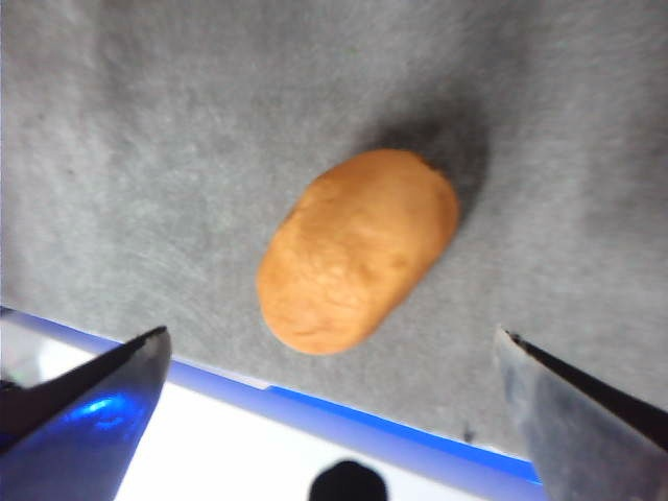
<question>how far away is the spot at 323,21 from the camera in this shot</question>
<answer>7.9 inches.</answer>
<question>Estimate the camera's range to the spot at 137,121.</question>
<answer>10.6 inches.</answer>
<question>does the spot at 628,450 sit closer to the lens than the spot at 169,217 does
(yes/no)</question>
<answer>Yes.</answer>
